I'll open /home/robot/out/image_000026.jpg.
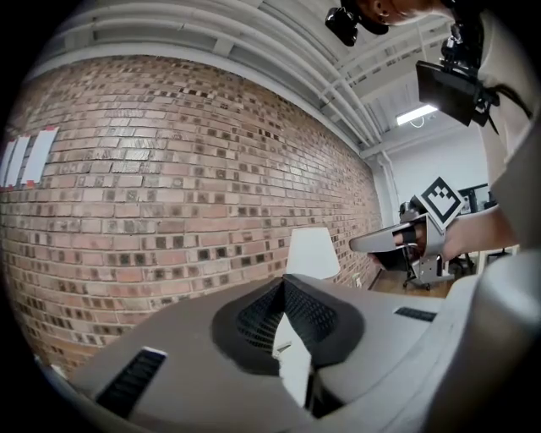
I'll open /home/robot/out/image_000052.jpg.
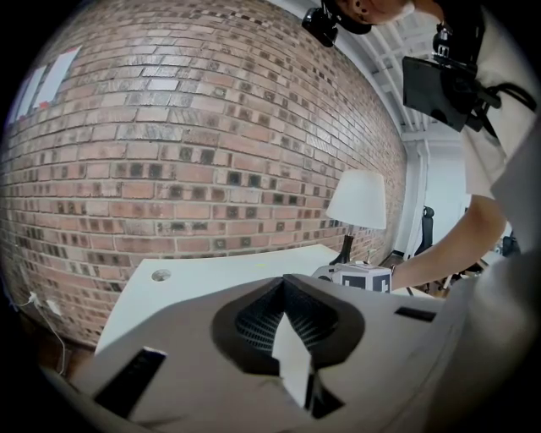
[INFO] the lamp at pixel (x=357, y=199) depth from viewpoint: 34.2 cm
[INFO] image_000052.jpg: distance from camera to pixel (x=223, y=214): 42.5 cm
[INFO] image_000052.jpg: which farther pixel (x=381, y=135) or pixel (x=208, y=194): pixel (x=381, y=135)
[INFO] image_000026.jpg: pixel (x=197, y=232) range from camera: 47.0 cm
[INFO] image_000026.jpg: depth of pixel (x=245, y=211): 61.3 cm
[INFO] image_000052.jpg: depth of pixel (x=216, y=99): 32.5 cm
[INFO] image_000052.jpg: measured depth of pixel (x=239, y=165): 42.0 cm
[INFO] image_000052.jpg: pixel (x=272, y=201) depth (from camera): 51.0 cm
